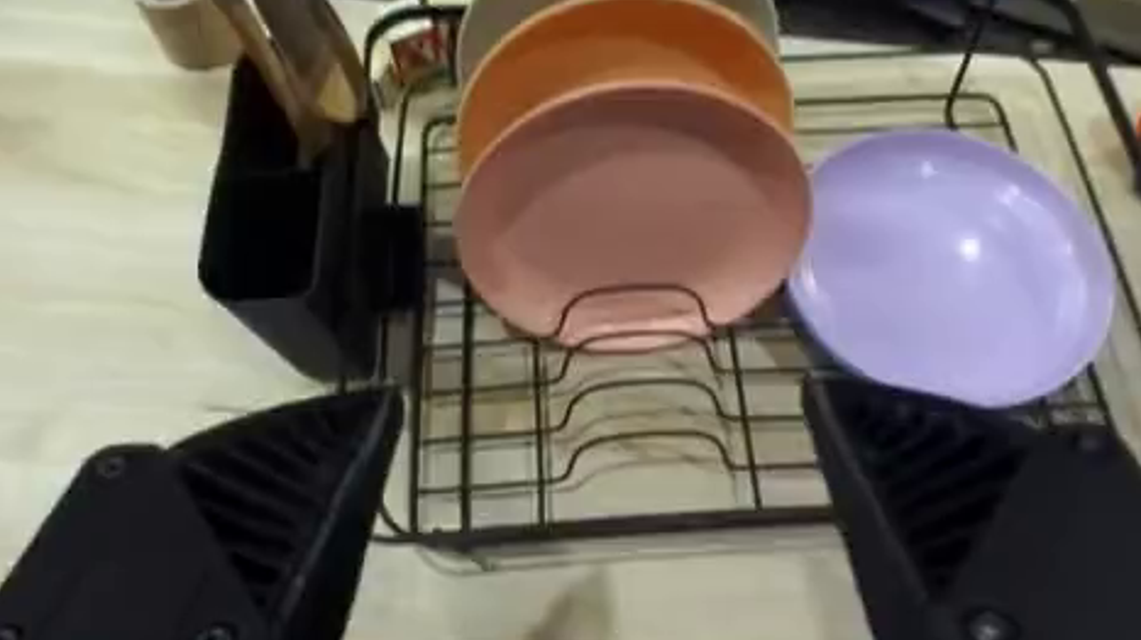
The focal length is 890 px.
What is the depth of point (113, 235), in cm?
54.6
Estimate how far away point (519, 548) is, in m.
0.458
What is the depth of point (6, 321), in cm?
51.8
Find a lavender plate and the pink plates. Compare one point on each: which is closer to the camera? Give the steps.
Lavender plate: at (951, 267), depth ≈ 50.4 cm
Pink plates: at (634, 218), depth ≈ 45.5 cm
Comparison: 45.5 < 50.4
Closer to the camera: pink plates
